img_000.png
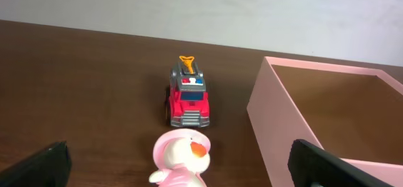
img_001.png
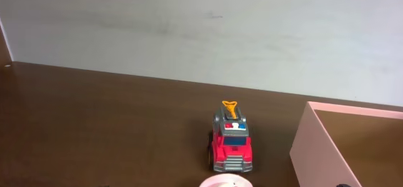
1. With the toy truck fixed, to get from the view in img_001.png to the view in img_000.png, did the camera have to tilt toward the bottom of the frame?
yes
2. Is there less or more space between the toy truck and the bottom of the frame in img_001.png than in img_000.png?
less
